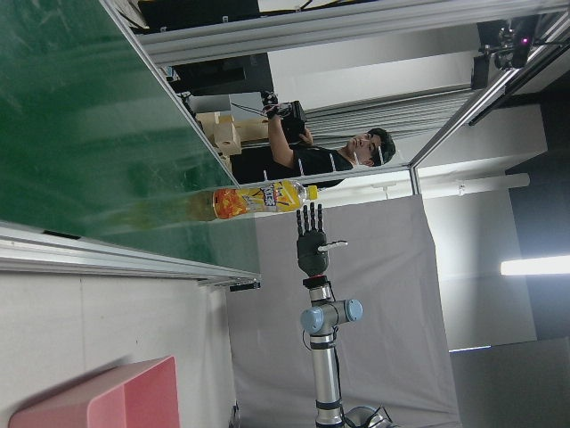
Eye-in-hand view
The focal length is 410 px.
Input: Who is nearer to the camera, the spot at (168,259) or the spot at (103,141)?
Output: the spot at (103,141)
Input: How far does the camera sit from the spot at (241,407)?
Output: 1.77 m
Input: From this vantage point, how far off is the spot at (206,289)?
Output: 1.52 m
